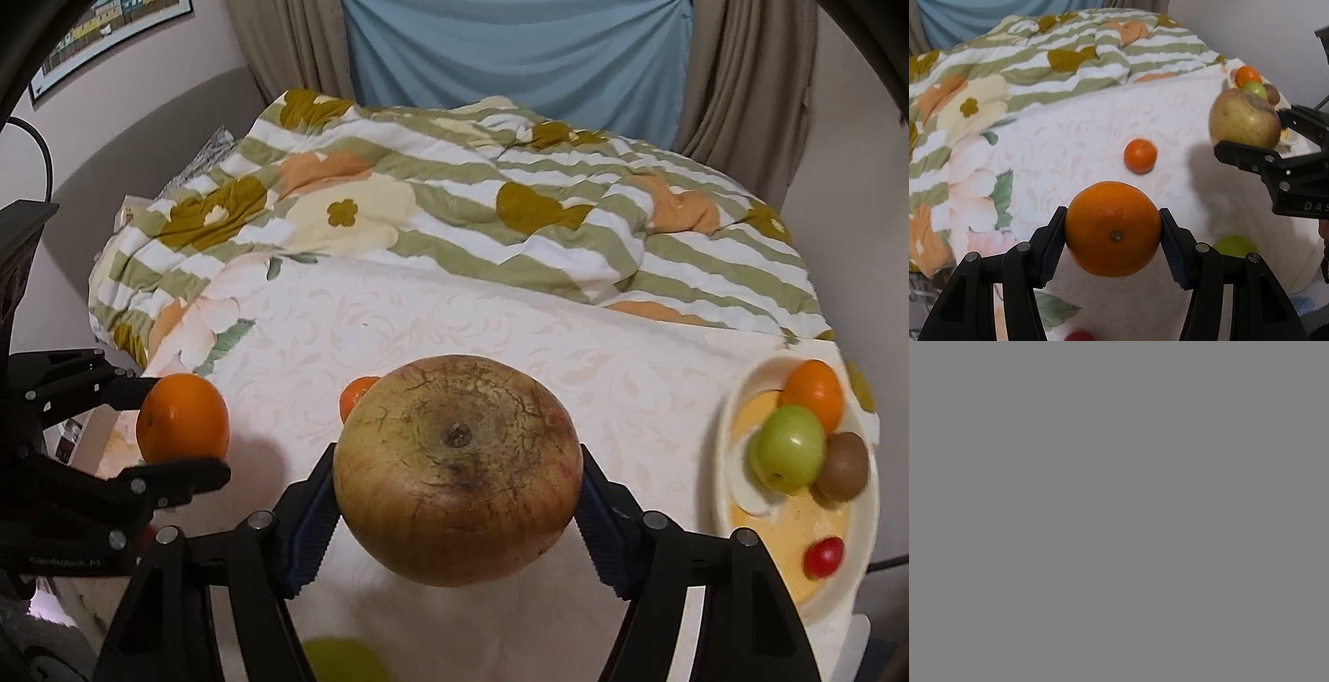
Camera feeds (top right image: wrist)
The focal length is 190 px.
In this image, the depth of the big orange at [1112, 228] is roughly 87 millimeters.
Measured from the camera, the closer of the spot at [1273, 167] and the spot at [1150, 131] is the spot at [1273, 167].
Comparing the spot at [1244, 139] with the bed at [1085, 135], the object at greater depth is the bed at [1085, 135].
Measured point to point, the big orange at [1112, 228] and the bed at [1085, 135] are 160 millimeters apart.
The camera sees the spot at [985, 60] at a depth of 501 millimeters.
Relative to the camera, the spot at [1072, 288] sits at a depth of 153 millimeters.
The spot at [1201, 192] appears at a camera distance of 207 millimeters.
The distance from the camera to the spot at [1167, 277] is 165 millimeters.
